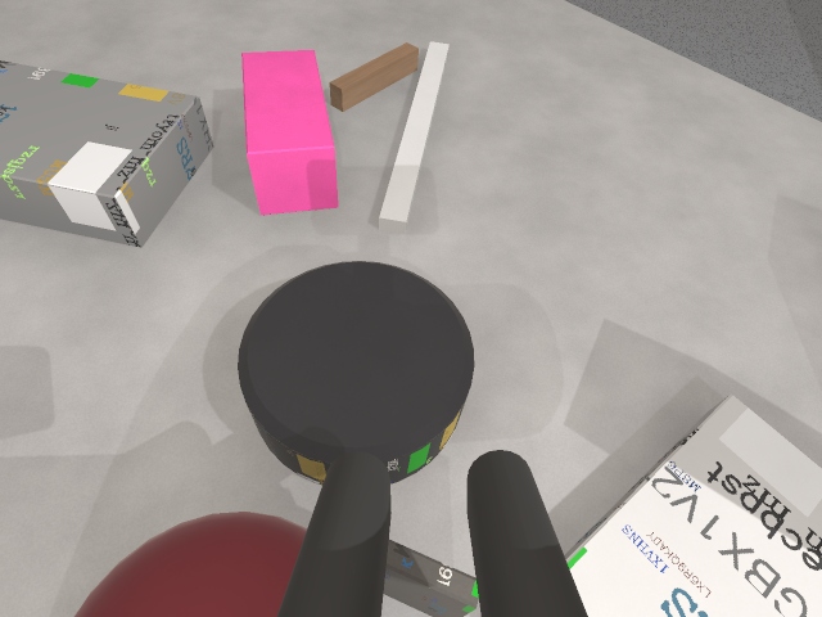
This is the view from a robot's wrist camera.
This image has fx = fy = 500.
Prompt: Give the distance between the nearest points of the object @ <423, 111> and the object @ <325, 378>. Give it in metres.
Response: About 0.049 m.

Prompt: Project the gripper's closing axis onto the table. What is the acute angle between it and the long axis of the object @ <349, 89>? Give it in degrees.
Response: About 50 deg.

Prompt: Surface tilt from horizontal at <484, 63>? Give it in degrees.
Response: About 0 deg.

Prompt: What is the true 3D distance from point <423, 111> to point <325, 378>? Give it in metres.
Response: About 0.208 m.

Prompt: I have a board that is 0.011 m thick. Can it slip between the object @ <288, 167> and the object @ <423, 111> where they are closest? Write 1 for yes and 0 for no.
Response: 1

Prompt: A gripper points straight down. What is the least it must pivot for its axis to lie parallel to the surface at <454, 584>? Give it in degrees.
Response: About 90 deg.

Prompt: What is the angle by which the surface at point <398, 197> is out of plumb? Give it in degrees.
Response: About 90 deg.

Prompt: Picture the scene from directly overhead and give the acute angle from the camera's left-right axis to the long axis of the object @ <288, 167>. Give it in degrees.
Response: About 78 deg.

